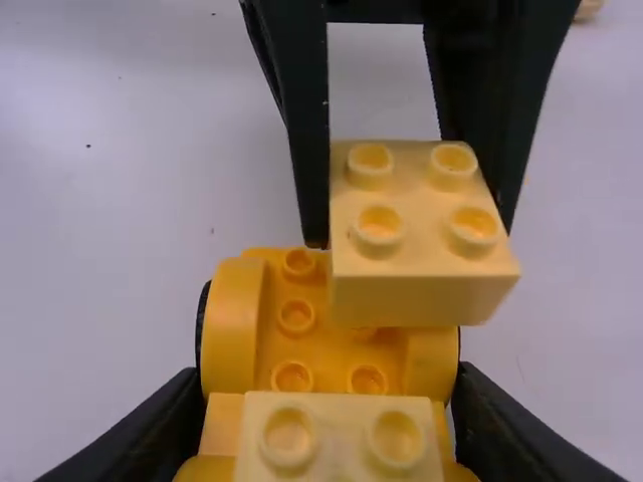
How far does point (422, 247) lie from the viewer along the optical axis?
0.071m

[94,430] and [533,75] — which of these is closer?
[533,75]

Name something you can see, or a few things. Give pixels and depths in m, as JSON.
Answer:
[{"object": "pale yellow block", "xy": [413, 286], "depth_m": 0.069}]

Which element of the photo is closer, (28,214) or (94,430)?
(94,430)

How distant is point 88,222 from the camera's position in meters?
0.134

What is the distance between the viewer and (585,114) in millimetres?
215

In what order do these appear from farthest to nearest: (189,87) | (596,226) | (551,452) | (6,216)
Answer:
1. (189,87)
2. (596,226)
3. (6,216)
4. (551,452)

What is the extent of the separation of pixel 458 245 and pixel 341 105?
0.145 m

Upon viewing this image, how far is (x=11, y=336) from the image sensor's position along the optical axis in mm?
106

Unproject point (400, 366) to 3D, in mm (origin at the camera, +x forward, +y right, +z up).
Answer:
(83, 16, -26)

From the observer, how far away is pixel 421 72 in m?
0.227

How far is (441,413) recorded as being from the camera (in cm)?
7.9

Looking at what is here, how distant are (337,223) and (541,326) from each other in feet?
0.295

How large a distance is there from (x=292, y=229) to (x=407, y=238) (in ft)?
0.243

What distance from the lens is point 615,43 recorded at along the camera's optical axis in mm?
287

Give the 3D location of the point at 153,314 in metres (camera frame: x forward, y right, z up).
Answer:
(0.115, -0.050, -0.020)

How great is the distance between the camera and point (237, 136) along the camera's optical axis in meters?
0.172

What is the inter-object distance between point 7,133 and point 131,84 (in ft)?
0.186
